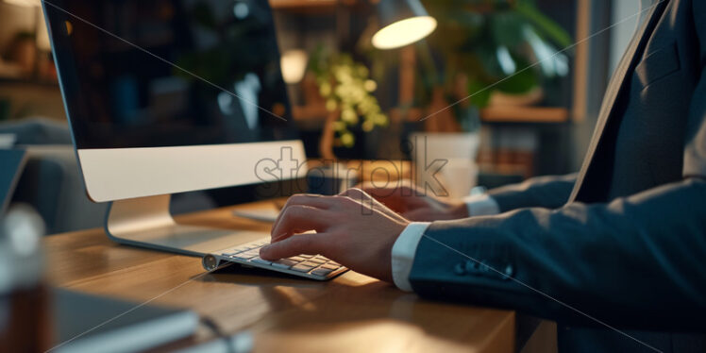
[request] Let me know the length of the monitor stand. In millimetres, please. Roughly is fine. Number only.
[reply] 232
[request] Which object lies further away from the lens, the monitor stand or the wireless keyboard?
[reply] monitor stand
